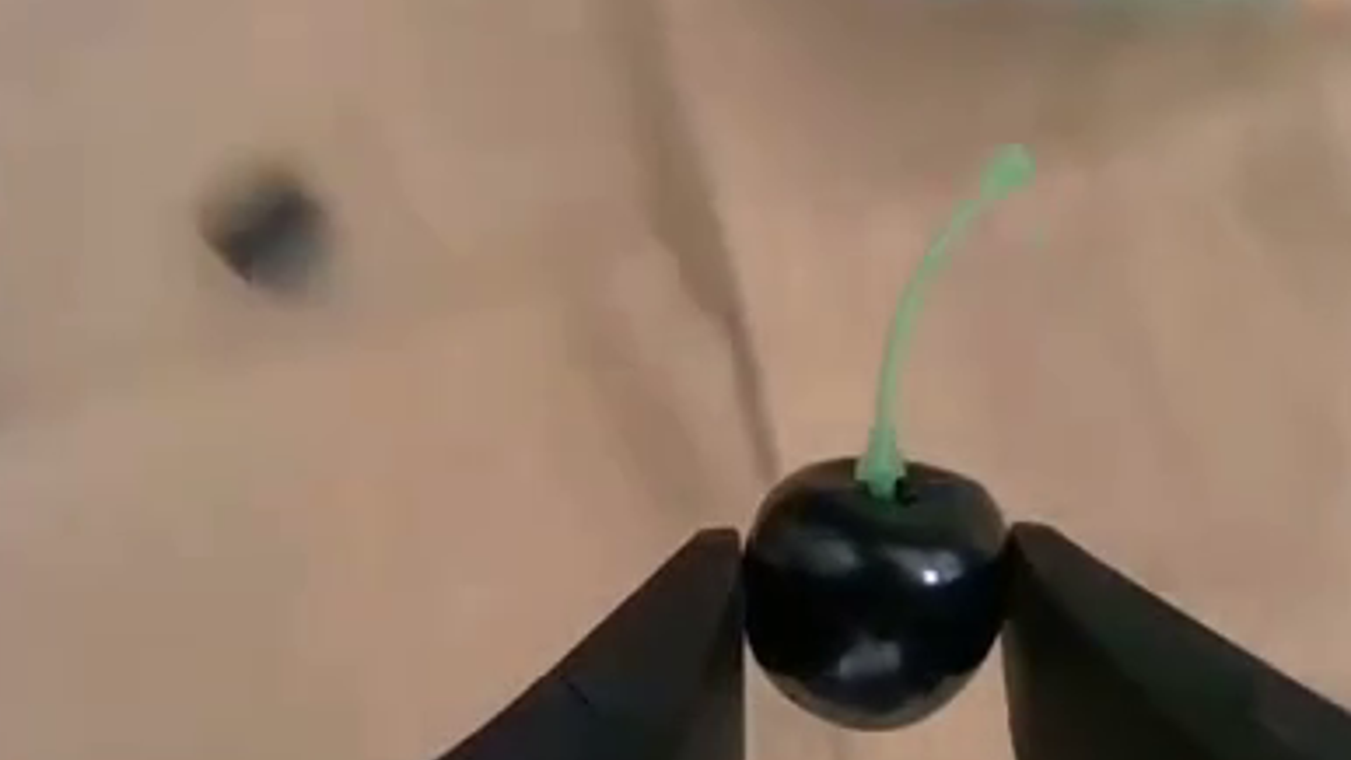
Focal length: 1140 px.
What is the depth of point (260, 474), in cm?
28.0
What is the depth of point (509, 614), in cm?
25.5
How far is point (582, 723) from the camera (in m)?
0.068
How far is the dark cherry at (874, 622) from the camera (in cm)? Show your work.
Actual size ≈ 2.1 cm
Edge pixels: (869, 730), (882, 496)
Size in pixels = √((882 - 869)² + (730 - 496)²) = 234 px
Distance = focal length · actual size / size in pixels = 1140 · 2.1 / 234 = 10.2 cm
